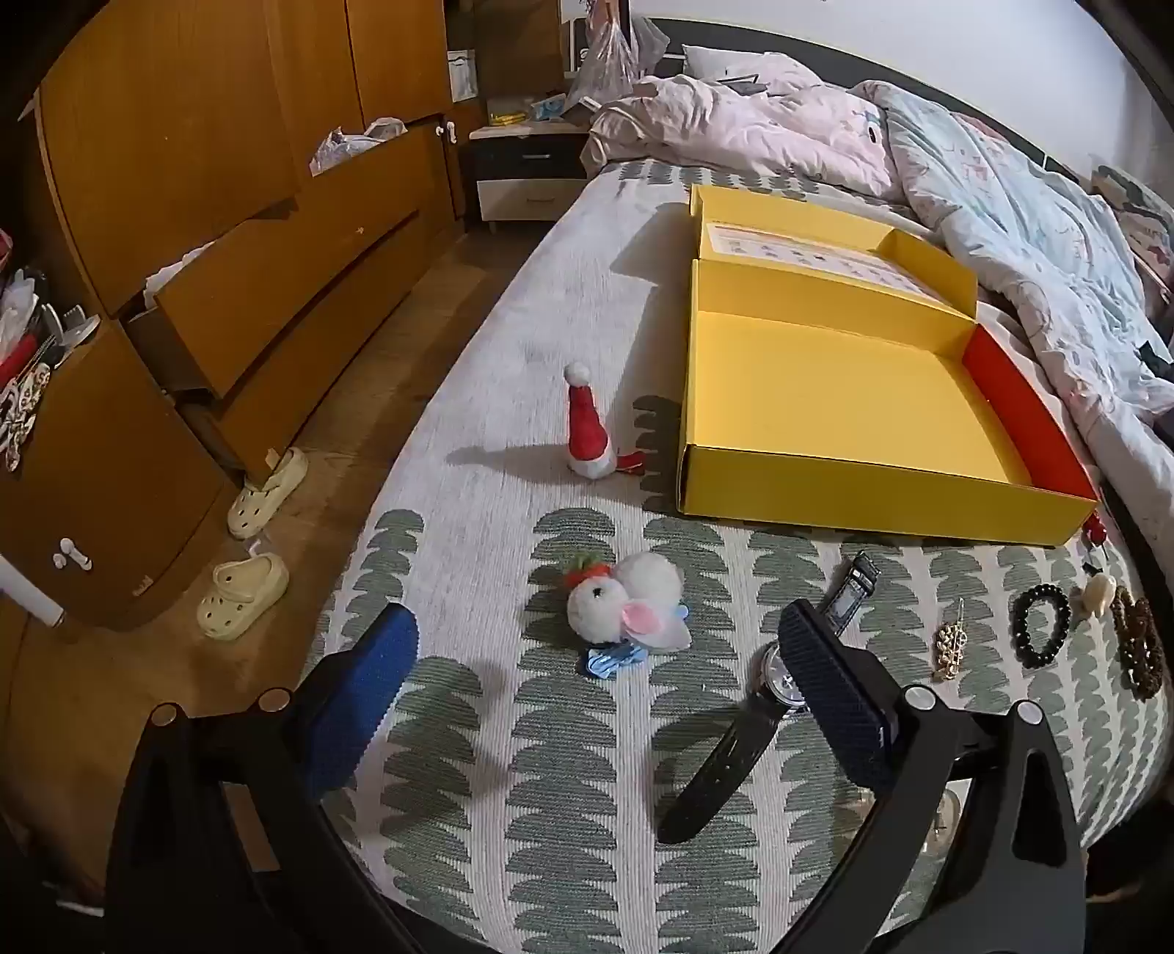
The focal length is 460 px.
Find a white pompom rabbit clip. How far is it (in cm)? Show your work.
Location: (629, 601)
Edge pixels: (567, 613), (681, 598)
Apparent size = √((681 - 567)² + (613 - 598)²) = 115 px
Actual size ≈ 5.2 cm
Distance from the camera = focal length · actual size / apparent size = 460 · 5.2 / 115 = 20.8 cm
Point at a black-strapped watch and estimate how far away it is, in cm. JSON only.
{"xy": [776, 700], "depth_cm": 18.3}
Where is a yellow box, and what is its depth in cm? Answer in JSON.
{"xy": [850, 392], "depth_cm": 32.0}
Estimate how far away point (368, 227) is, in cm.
79.4
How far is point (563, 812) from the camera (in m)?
0.15
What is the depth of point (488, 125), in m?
1.34
